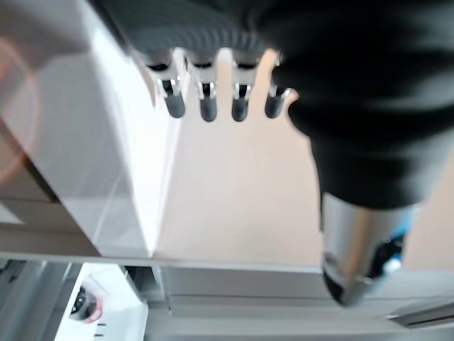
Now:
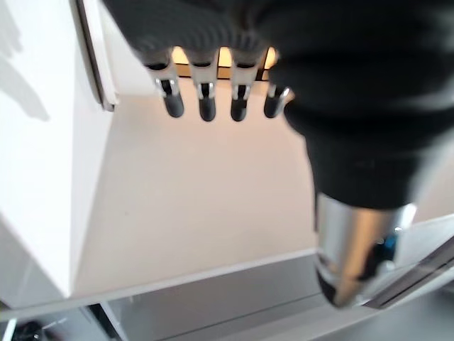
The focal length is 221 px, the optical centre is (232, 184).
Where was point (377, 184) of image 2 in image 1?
on the gripper
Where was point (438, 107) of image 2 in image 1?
on the gripper
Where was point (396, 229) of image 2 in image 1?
on the gripper
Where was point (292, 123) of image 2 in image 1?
on the gripper
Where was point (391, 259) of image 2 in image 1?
on the gripper
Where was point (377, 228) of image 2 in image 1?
on the gripper
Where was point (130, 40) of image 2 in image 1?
on the gripper
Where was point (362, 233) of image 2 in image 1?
on the gripper
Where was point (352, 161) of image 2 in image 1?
on the gripper
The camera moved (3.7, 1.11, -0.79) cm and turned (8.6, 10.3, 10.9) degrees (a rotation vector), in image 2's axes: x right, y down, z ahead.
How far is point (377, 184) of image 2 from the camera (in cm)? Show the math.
In image 1: it moves with the camera, so can't triangulate
Depth ≈ 6.1 cm
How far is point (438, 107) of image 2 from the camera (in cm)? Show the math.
In image 1: it moves with the camera, so can't triangulate
Depth ≈ 5.0 cm
